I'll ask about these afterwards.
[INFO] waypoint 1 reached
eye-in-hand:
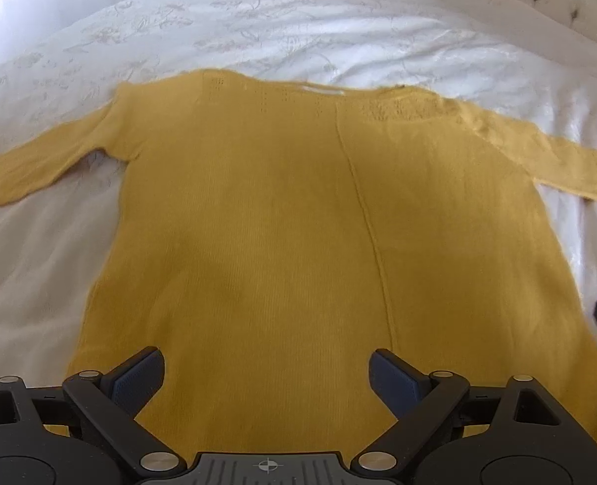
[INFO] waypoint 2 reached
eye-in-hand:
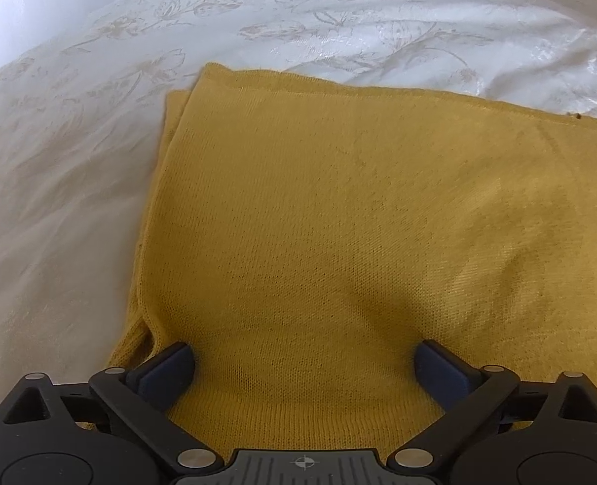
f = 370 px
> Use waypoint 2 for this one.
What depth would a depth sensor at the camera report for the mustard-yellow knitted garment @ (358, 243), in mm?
149 millimetres
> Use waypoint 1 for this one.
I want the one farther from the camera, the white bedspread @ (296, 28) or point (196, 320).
the white bedspread @ (296, 28)
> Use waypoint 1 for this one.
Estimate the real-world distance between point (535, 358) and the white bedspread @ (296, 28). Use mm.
572 millimetres
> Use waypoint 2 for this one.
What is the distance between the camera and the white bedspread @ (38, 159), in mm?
214 millimetres
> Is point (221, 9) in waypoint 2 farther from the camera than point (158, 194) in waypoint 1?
yep
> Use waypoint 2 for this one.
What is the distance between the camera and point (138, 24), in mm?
379 millimetres
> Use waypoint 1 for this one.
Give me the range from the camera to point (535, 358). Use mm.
210 millimetres
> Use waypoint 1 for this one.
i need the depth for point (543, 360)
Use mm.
210 millimetres
